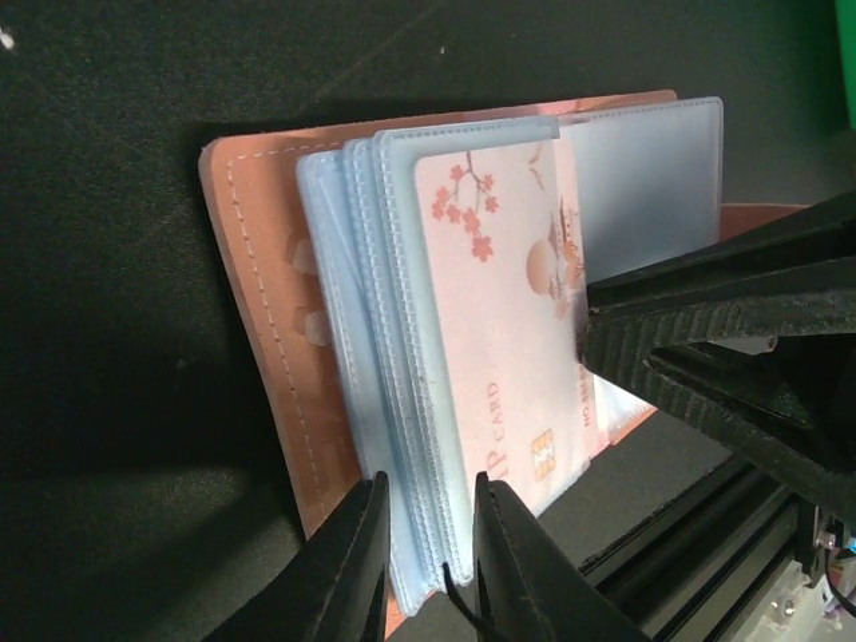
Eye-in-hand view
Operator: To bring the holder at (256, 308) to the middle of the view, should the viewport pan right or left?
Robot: Left.
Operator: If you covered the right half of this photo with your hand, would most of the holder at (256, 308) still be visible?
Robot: Yes.
